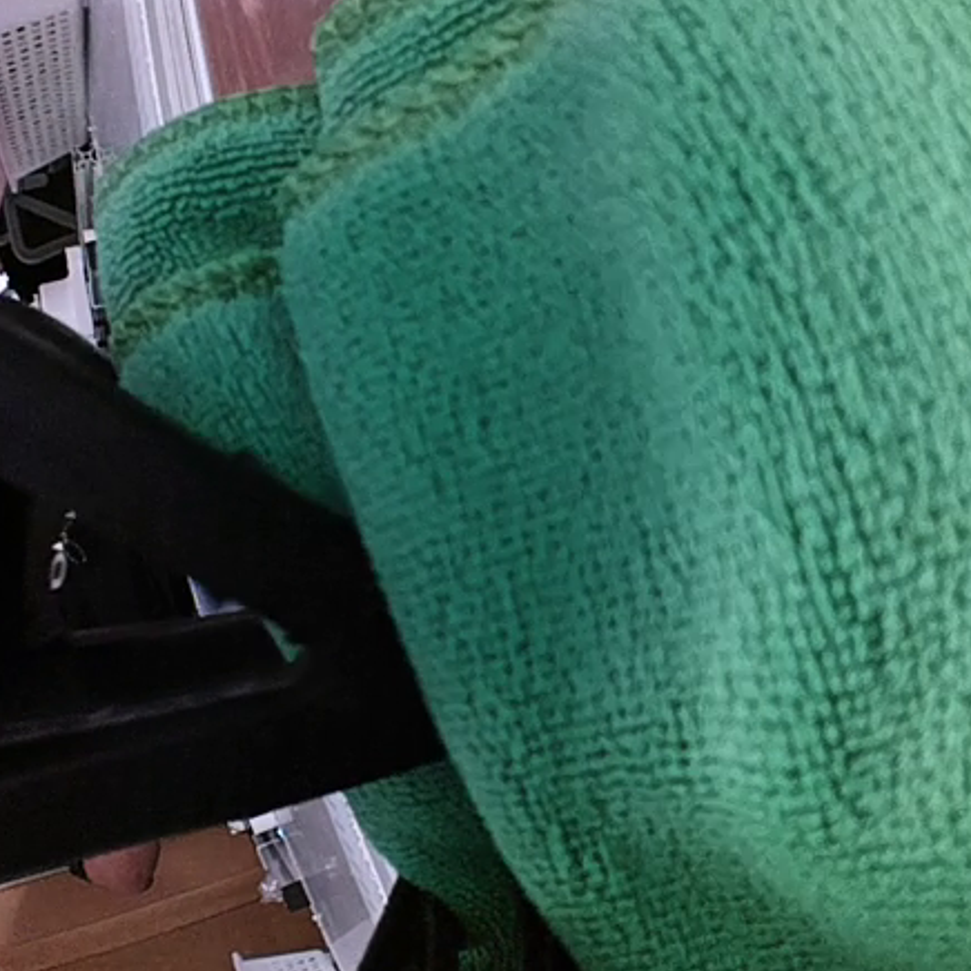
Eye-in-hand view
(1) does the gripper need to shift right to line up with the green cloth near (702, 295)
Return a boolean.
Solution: True
